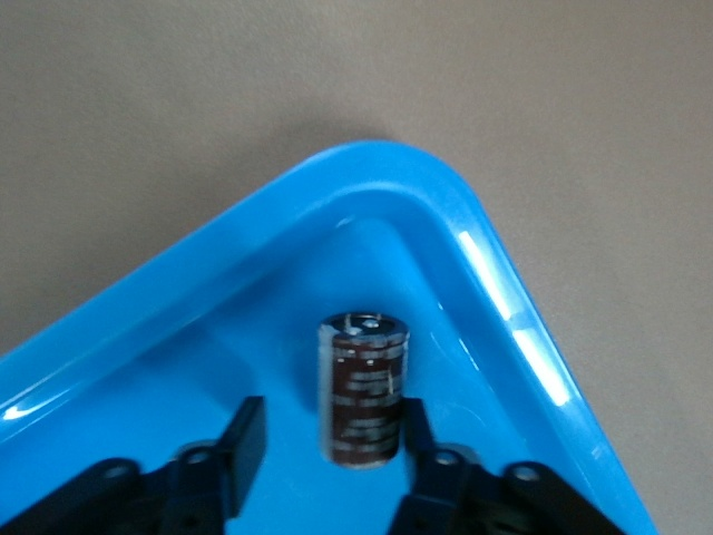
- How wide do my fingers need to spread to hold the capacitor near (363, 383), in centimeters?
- Close to 2.7 cm.
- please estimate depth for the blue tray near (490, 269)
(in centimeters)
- It's roughly 12.5 cm from the lens.
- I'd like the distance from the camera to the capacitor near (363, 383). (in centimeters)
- The capacitor near (363, 383) sits about 13.2 cm away.
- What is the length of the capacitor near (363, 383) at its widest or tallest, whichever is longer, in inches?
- close to 2.0 in
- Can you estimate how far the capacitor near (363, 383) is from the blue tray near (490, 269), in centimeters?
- It comes to 5.1 cm.
